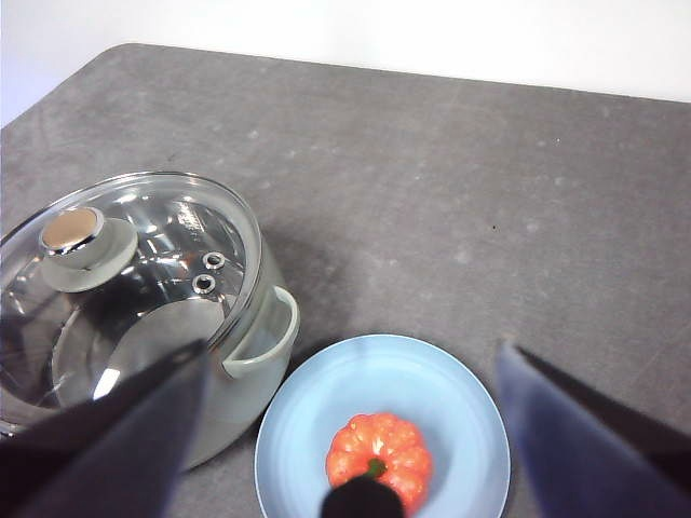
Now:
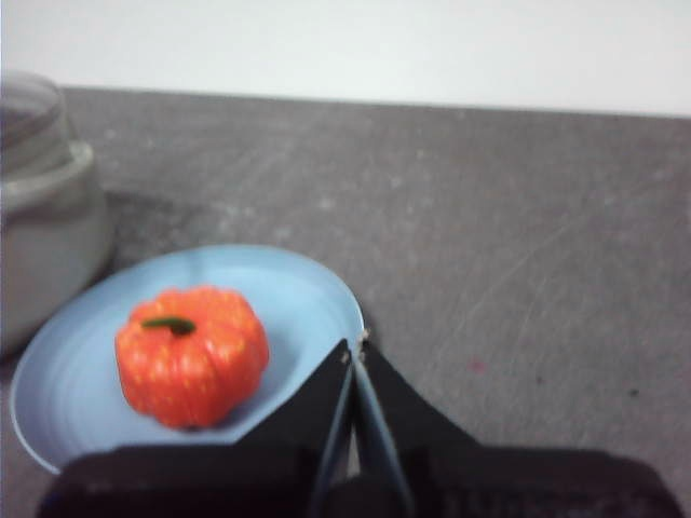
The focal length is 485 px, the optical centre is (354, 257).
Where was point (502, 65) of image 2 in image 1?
[663, 55]
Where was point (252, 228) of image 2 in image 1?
[398, 287]
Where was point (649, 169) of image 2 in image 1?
out of view
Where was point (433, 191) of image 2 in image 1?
[571, 246]
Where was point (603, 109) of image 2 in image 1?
out of view
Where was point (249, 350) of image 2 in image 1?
[425, 486]
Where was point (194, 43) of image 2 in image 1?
[321, 17]
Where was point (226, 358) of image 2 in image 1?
[410, 496]
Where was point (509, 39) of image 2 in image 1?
[676, 30]
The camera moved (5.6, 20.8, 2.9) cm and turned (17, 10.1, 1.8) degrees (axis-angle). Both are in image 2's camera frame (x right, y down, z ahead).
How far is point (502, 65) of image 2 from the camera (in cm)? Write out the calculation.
Same point in image 1: (663, 55)
Lens distortion: small
With the camera's turn undone = (663, 55) rotated by (-17, -10.1, -1.8) degrees = (534, 213)
Shift in y = 213 - 65 = 148 px
Pixels from centre = 213 - 257 = -44 px
Depth = (focal length × move down - pixels from centre × move ahead) / shift = (485 × 20.8 - (-44) × 2.9) / 148 = (10088 - (-127.6)) / 148 = 10215.6 / 148 = 69.0 cm
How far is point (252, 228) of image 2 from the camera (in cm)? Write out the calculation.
Same point in image 1: (398, 287)
Lens distortion: small
With the camera's turn undone = (398, 287) rotated by (-17, -10.1, -1.8) degrees = (315, 439)
Shift in y = 439 - 228 = 211 px
Pixels from centre = 439 - 257 = 182 px
Depth = (focal length × move down - pixels from centre × move ahead) / shift = (485 × 20.8 - 182 × 2.9) / 211 = (10088 - 527.8) / 211 = 9560.2 / 211 = 45.3 cm
